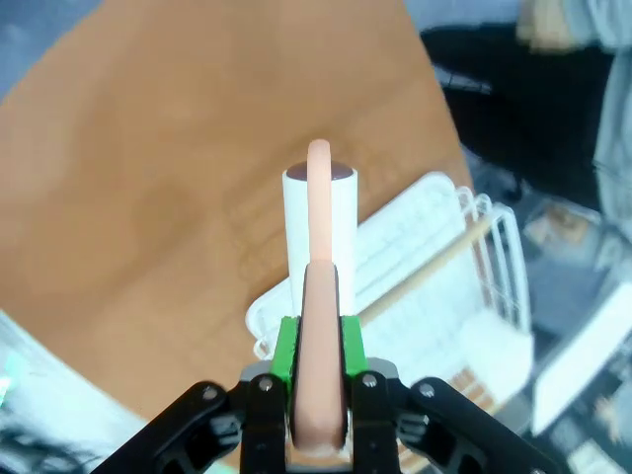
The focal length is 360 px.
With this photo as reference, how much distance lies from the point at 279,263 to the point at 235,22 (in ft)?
0.871

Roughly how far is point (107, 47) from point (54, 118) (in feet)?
0.271

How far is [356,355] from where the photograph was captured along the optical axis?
11.8 cm

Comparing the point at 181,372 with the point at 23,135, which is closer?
the point at 23,135

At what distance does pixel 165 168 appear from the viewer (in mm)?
324

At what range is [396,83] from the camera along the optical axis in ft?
1.205

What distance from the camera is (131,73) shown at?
0.897 ft

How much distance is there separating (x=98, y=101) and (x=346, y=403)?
1.064 feet

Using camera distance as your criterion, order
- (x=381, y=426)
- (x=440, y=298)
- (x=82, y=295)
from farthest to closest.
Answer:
(x=440, y=298) → (x=82, y=295) → (x=381, y=426)

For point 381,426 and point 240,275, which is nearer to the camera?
point 381,426

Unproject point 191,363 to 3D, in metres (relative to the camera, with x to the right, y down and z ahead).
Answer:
(-0.162, 0.159, 0.432)

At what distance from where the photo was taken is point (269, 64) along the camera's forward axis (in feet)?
1.035

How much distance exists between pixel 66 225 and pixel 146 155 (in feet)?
0.375

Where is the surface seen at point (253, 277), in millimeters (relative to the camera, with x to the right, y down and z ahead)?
(-72, 41, 411)

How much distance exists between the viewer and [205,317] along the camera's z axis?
1.351 ft

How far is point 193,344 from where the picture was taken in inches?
16.57

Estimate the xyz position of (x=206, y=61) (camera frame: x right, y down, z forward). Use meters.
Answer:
(-0.101, -0.169, 0.294)

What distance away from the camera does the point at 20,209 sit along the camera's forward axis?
0.916ft

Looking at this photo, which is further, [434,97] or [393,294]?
[434,97]

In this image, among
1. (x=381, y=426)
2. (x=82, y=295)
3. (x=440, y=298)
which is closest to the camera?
(x=381, y=426)

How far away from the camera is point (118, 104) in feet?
0.922

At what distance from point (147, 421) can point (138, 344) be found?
157 mm

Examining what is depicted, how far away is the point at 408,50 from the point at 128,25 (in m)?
0.293
